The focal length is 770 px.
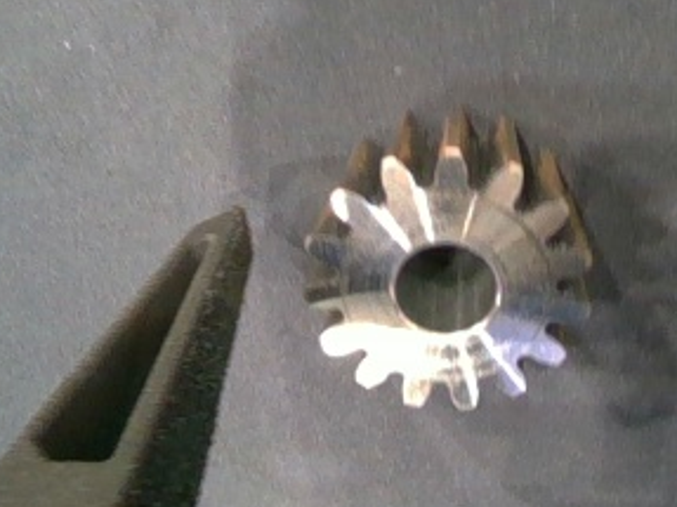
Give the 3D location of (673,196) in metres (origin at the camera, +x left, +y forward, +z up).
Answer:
(-0.057, 0.124, 0.010)

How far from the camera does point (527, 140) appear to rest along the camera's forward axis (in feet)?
0.407

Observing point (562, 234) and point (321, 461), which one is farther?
point (321, 461)

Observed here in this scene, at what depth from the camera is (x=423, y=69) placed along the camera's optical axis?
12.2 cm

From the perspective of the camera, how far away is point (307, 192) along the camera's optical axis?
134 millimetres

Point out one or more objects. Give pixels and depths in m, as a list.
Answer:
- gear (451,288): 0.116 m

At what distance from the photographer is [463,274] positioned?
116 mm

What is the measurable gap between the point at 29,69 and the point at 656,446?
0.437ft

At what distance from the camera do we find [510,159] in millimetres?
107

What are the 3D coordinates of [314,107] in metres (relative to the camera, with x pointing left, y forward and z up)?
(0.003, 0.127, 0.024)

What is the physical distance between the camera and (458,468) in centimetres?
15.4

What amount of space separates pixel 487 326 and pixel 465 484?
0.057 metres

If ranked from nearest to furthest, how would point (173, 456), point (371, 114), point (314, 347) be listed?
point (173, 456) → point (371, 114) → point (314, 347)

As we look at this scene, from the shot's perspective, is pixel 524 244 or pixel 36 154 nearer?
pixel 524 244

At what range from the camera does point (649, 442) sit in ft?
0.475

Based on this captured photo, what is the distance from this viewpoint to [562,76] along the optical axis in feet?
0.391

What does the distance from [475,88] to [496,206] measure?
0.090 ft

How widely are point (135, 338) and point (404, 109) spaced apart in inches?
2.24
